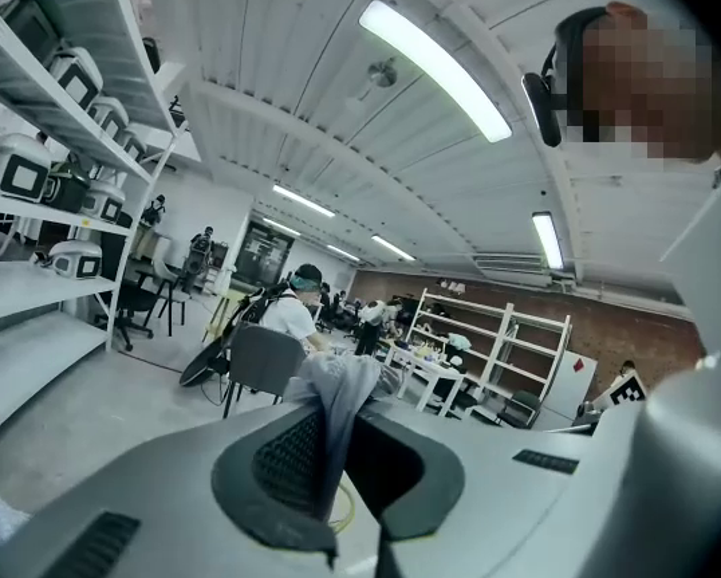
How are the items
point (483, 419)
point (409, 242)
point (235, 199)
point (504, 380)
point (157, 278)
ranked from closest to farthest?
1. point (157, 278)
2. point (483, 419)
3. point (504, 380)
4. point (235, 199)
5. point (409, 242)

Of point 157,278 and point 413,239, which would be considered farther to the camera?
point 413,239

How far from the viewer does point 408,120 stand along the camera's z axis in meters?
1.707

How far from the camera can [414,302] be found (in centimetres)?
540.0

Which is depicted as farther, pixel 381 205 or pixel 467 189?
pixel 381 205

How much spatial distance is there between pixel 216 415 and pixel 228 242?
395.6cm

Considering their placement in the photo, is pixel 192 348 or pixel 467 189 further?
pixel 467 189

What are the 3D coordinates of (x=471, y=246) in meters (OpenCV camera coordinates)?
(2.221, -0.866, 3.866)

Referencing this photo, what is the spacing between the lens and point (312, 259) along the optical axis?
16.172ft

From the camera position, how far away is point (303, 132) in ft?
6.762

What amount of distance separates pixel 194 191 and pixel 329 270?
12.145 feet

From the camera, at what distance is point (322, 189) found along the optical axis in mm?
3737

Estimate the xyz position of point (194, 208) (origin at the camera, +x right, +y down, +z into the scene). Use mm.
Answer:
(-3532, -1836, 3411)

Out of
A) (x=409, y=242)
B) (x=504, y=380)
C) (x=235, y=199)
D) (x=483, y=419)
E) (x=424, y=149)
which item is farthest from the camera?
(x=409, y=242)

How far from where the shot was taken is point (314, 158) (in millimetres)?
2707

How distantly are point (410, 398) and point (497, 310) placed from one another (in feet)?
7.346

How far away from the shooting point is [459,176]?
7.350ft

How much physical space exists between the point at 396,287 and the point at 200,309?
4772mm

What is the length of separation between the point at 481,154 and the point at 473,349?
3568 mm

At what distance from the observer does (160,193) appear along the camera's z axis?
2932 millimetres

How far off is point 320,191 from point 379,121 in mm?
2235

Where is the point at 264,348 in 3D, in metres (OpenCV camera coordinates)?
(-0.498, 0.310, 0.957)

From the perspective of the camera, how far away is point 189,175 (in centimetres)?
318.9
